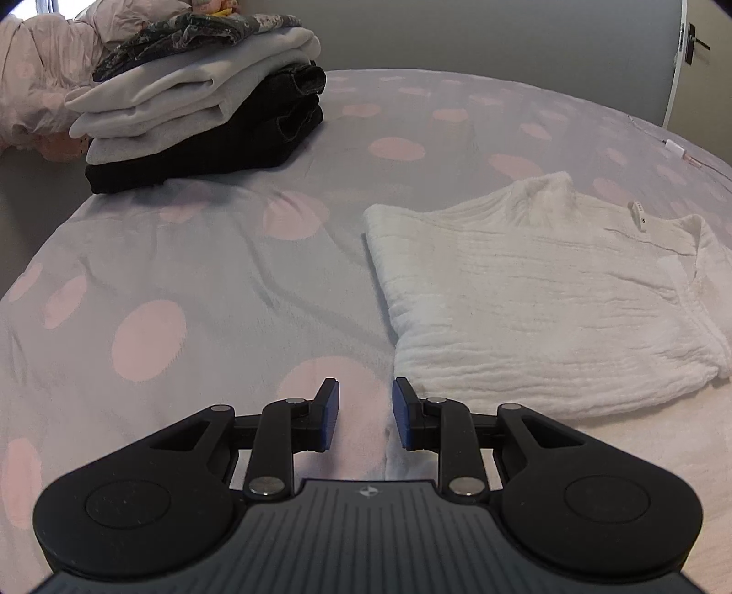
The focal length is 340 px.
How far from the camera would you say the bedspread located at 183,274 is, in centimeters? 25.9 centimetres
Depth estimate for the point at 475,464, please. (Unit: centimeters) 6.8 centimetres
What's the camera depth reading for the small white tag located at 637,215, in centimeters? 29.8 centimetres
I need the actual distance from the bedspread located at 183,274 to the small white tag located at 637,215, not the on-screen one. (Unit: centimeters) 48.3 centimetres
